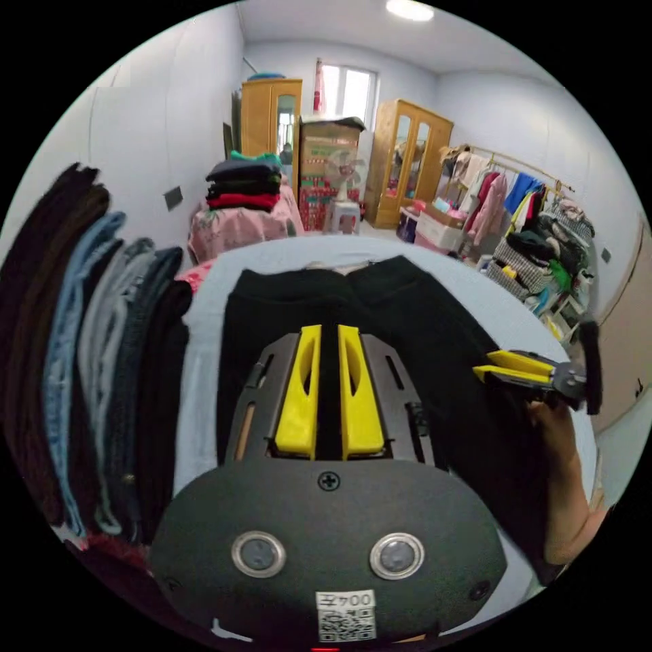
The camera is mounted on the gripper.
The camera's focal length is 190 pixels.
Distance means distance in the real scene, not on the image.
Input: How far would I have to move to get from the point at 271,206 to the point at 195,320 in a straight line? Round it.
Output: ~1.00 meters
Input: Which lies at a shorter distance from the camera: the point at 371,297 or the point at 397,231?
Output: The point at 371,297, I think.
Input: Distance of the point at 371,297 relative to the point at 430,256? Round it.
Output: approx 0.36 meters
Input: Camera-to-point at 430,256 range? Round it.
Output: Depth: 0.56 meters.
Input: What's the range from the camera to the point at 195,320? Round it.
Output: About 0.31 meters.
Input: Tell which is farther away: the point at 271,206 or the point at 378,243.
Output: Probably the point at 271,206.
Input: Tell me the distance between the camera and the point at 221,193. Round it.
Output: Depth: 0.85 meters.
